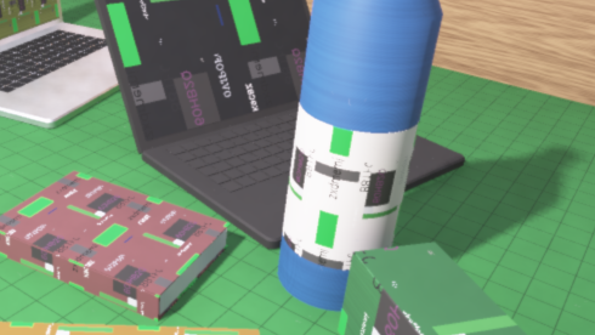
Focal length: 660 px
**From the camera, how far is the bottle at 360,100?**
451mm

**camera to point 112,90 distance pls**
864mm

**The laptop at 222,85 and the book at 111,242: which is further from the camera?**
the laptop

